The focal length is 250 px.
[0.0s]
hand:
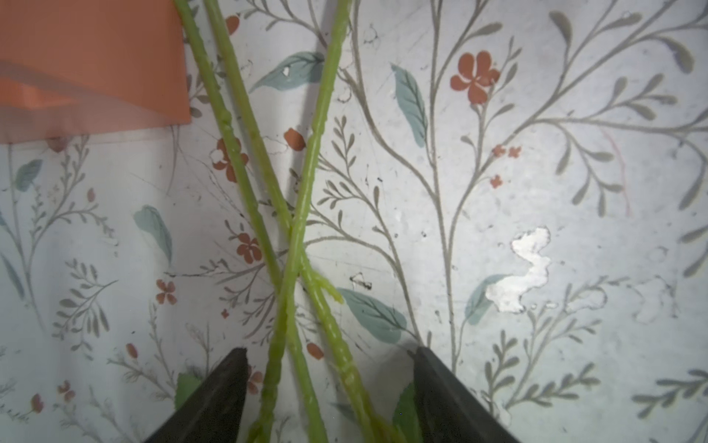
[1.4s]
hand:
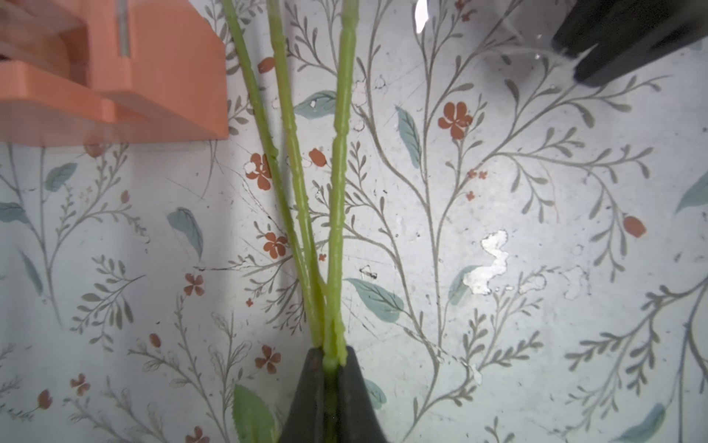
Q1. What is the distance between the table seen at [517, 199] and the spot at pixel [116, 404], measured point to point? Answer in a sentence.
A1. My estimate is 0.237 m.

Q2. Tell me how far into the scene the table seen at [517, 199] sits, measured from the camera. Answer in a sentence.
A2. The table seen at [517, 199] sits about 0.113 m away.

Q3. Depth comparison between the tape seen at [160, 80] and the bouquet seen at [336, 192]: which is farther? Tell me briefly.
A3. The bouquet, I'd say.

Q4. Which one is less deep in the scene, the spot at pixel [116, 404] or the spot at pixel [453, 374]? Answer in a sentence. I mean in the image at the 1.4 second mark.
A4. The spot at pixel [453, 374] is in front.

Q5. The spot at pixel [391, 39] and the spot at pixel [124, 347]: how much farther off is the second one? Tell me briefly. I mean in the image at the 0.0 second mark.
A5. About 0.036 m further away.

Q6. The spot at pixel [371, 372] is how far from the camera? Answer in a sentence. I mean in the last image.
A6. It's roughly 0.125 m from the lens.

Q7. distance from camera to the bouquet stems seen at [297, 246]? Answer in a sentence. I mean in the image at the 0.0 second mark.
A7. It's 0.099 m away.

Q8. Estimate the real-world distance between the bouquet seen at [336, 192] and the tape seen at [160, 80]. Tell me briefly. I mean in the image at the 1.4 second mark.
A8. About 0.077 m apart.

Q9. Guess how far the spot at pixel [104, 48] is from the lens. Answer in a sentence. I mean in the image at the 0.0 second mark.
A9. It's about 0.075 m away.

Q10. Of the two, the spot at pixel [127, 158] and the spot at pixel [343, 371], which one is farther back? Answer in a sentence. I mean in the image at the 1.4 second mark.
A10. It's the spot at pixel [127, 158].

